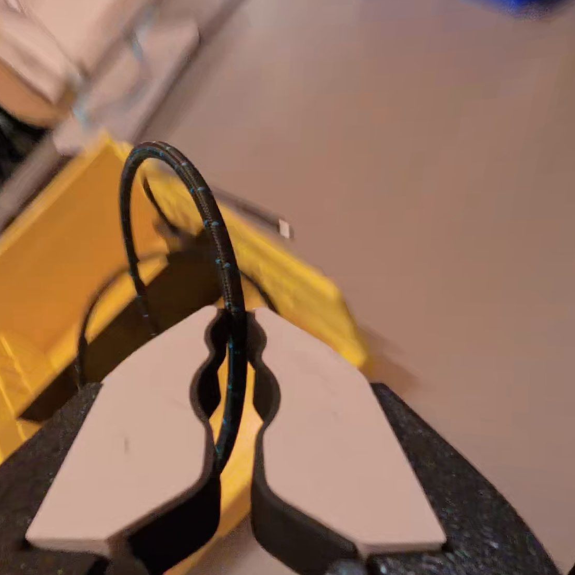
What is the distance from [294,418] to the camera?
0.08 m

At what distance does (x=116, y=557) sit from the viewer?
0.174 feet

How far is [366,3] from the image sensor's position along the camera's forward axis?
1.692 ft

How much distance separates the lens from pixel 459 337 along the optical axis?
290mm

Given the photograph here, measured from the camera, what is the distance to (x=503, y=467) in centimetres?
24.2

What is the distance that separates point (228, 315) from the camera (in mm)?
127

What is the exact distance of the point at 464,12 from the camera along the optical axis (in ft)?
1.48

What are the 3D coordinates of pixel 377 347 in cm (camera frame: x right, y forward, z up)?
(6.1, 30.3, -4.7)

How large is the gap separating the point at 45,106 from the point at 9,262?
184mm

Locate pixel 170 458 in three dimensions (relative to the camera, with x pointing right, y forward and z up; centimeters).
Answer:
(-2.1, 7.0, -3.1)

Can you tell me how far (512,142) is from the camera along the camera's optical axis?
0.36m

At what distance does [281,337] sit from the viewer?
0.11 meters

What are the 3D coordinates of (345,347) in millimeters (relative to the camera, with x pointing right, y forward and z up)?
(34, 260, -41)
